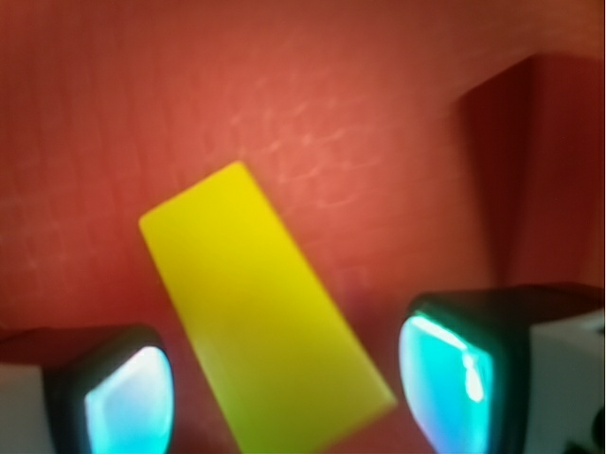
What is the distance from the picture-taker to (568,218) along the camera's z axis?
77mm

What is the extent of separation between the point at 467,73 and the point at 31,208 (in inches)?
4.98

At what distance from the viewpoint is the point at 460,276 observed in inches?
3.37

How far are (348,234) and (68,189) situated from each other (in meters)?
0.074

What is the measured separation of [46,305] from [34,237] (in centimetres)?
1.8

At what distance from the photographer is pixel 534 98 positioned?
6.8cm

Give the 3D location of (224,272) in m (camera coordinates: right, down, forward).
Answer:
(-0.013, 0.009, 0.067)

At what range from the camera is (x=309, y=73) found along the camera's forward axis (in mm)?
83

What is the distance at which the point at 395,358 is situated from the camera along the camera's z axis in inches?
3.32

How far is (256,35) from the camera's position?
3.22 inches

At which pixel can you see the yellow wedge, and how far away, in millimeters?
[261,317], 63 millimeters

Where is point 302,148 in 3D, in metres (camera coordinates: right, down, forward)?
(0.004, -0.022, 0.083)

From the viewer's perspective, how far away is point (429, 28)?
8.7 cm

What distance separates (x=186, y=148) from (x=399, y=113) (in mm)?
58

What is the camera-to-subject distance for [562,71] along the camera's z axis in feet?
0.210
